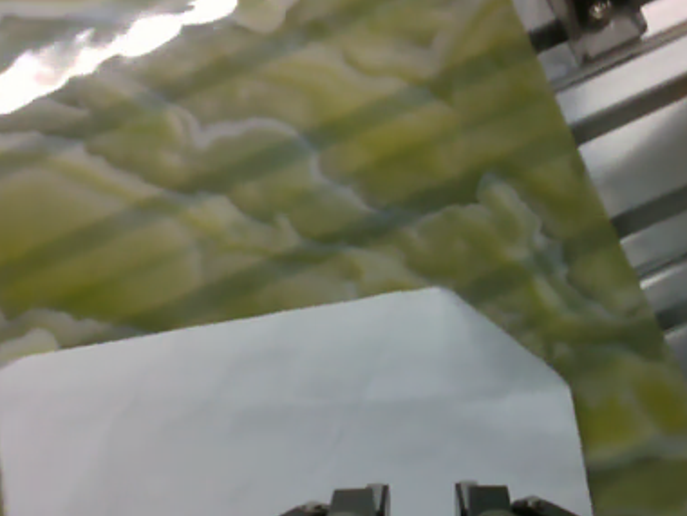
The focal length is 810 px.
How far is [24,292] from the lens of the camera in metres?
0.326

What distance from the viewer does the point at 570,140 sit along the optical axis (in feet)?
1.023

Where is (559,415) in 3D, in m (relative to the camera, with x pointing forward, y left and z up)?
(0.298, -0.081, -0.059)

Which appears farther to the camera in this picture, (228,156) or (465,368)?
(228,156)

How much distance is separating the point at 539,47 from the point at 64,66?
18.6cm

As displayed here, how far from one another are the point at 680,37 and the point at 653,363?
0.129 metres

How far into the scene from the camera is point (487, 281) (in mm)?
308

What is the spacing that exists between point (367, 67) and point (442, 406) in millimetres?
135

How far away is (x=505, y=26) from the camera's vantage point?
12.59 inches

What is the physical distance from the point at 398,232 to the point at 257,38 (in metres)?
0.095

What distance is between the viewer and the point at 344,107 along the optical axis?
12.70 inches

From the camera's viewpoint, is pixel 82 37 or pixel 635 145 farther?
pixel 82 37

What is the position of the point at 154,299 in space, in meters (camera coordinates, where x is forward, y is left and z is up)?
(0.321, 0.071, -0.016)

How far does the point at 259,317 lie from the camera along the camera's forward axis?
315 mm

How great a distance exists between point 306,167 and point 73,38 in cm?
10.5

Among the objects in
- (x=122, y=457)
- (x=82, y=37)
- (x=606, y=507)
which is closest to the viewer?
(x=606, y=507)

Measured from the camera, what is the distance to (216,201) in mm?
323

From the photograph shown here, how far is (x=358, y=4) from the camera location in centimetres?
32.7

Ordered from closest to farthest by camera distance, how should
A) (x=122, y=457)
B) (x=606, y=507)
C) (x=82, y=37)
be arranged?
(x=606, y=507) → (x=122, y=457) → (x=82, y=37)

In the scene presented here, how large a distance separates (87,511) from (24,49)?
0.586 ft

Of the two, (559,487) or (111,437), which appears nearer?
(559,487)

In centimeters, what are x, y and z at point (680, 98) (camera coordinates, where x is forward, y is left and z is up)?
(31.0, -13.2, 6.3)

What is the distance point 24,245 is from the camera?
32.9 cm
